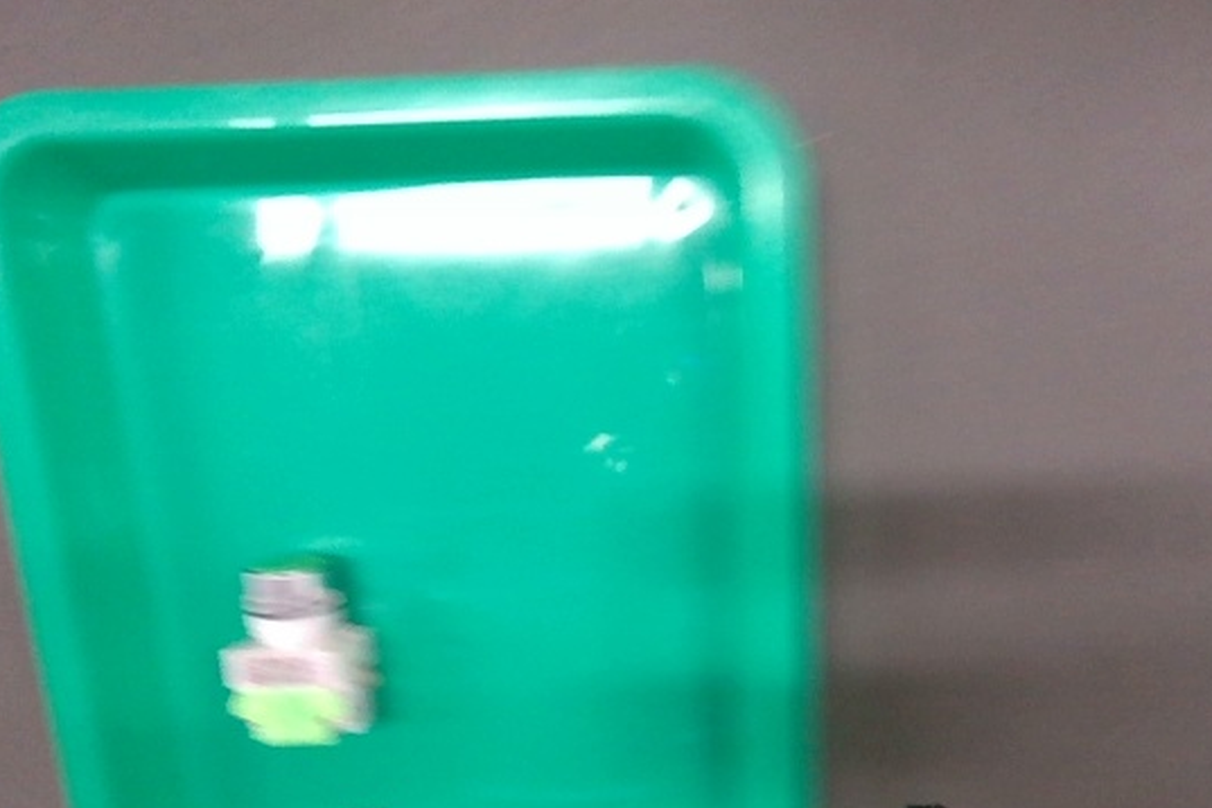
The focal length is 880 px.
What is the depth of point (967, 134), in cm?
28.9
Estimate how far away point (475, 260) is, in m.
0.30
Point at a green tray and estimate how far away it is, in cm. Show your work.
Location: (461, 335)
Edges: (22, 565), (811, 544)
Span in pixels = √((811 − 22)² + (565 − 544)²) = 789 px
Physical span ≈ 27.2 cm
Depth = focal length × physical span ÷ span in pixels = 880 × 27.2 ÷ 789 = 30.3 cm
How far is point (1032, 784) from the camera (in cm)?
34.0
